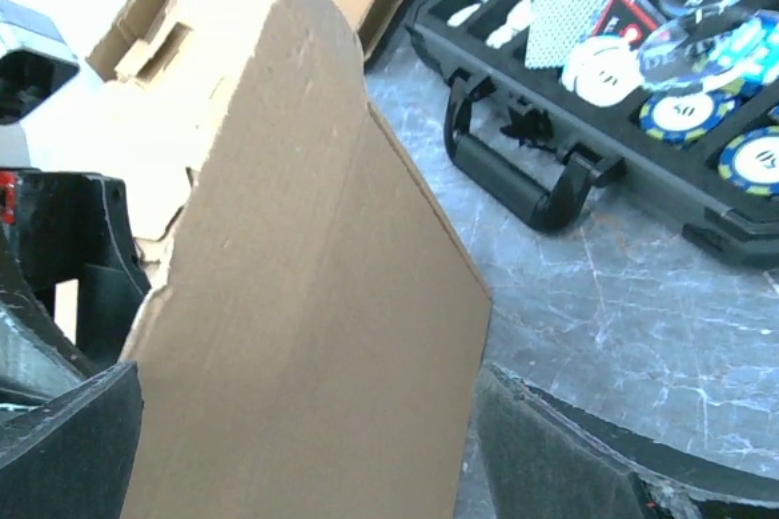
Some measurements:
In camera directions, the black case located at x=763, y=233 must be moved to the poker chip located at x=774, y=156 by 1.8 cm to the right, 4.0 cm up and 1.7 cm forward.
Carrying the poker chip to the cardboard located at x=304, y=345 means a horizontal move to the left in the frame.
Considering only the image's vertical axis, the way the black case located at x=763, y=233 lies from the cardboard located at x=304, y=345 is up.
